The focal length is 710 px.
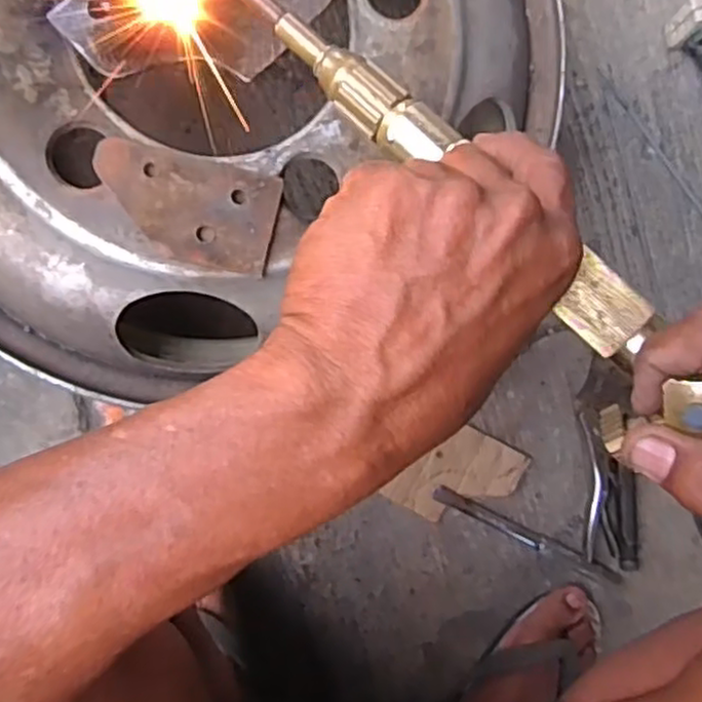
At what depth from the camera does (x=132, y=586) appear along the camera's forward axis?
19.0cm

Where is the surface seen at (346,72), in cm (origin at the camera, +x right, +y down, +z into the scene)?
(-0.2, -11.6, 29.7)

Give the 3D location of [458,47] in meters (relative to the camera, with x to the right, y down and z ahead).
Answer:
(0.062, -0.175, 0.410)

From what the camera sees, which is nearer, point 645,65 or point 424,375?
point 424,375

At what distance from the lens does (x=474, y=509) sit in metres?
0.653

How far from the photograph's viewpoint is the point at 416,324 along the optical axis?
0.209 m

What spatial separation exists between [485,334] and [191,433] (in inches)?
3.64

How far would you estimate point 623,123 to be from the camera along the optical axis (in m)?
0.653

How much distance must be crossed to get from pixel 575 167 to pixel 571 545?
354 mm

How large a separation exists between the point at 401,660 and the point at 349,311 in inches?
21.48

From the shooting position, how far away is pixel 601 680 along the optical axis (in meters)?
0.464

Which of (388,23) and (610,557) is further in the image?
(610,557)

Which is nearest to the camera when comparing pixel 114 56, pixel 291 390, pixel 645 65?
pixel 291 390

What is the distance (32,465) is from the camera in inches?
7.78

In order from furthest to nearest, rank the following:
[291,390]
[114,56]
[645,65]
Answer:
[645,65]
[114,56]
[291,390]

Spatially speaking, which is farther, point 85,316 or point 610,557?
point 610,557

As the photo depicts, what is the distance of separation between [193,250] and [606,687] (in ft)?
1.226

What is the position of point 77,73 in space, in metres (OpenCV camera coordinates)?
(-0.143, -0.145, 0.372)

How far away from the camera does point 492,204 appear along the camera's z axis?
21.5 centimetres

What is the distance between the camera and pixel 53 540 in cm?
18.8

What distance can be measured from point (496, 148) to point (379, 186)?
0.087 m

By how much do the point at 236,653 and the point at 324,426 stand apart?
42.4 centimetres

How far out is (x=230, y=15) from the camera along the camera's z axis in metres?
0.381
